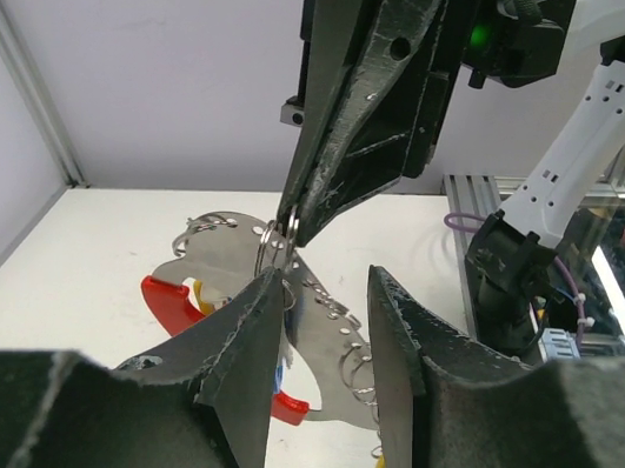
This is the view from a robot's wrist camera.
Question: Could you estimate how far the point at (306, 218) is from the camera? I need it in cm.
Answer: Depth: 16.1 centimeters.

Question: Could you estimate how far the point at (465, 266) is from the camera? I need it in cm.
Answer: Depth: 65.6 centimeters.

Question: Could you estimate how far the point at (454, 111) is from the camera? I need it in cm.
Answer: Depth: 74.9 centimeters.

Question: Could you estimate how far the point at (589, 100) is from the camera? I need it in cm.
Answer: Depth: 44.6 centimeters.

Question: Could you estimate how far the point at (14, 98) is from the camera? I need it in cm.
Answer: Depth: 78.7 centimeters.

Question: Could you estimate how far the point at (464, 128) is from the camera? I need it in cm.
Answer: Depth: 76.4 centimeters.

